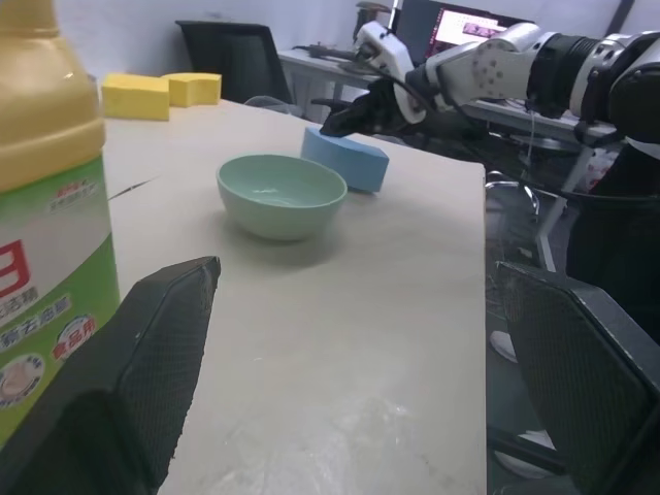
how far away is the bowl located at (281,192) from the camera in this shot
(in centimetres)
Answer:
about 45.1 cm
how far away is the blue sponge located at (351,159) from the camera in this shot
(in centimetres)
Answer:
about 50.1 cm
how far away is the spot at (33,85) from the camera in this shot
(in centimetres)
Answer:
about 13.0 cm
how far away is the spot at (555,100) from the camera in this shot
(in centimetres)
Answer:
about 37.2 cm
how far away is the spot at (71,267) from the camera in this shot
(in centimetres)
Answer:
about 15.7 cm
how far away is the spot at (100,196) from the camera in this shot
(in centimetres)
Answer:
about 16.2 cm
